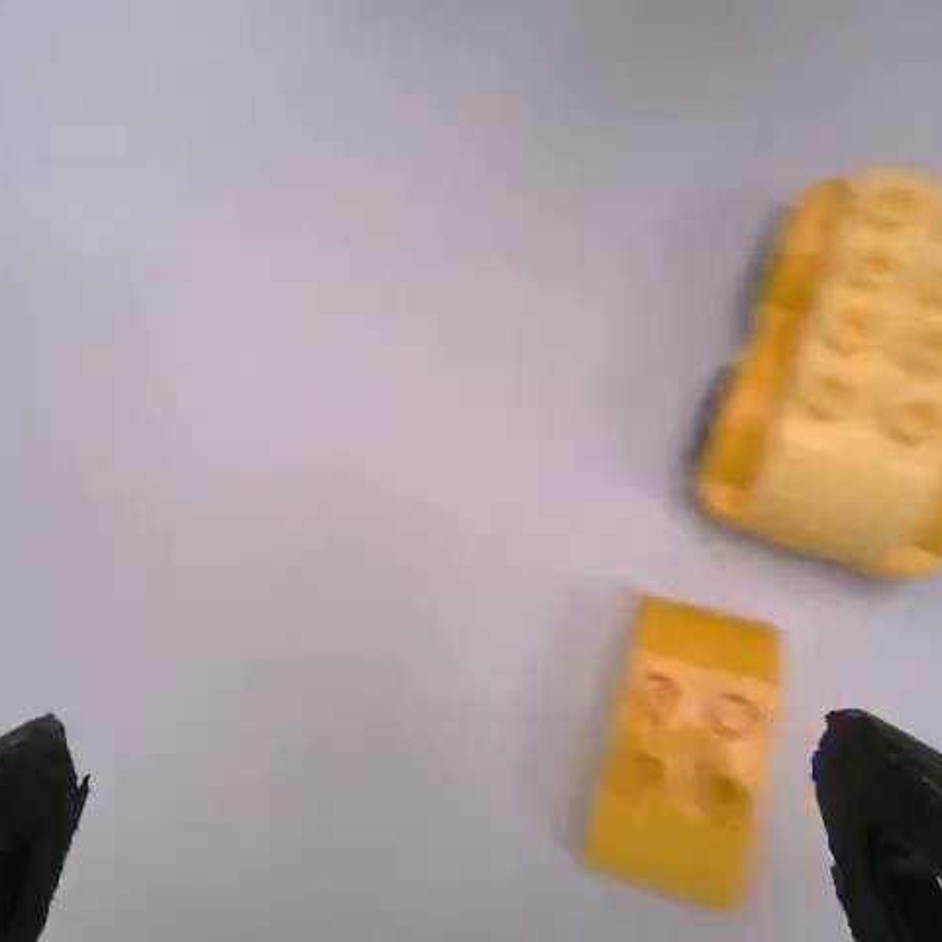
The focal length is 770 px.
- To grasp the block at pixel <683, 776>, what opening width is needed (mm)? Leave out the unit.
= 32
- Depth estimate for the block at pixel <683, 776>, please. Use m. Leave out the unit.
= 0.156
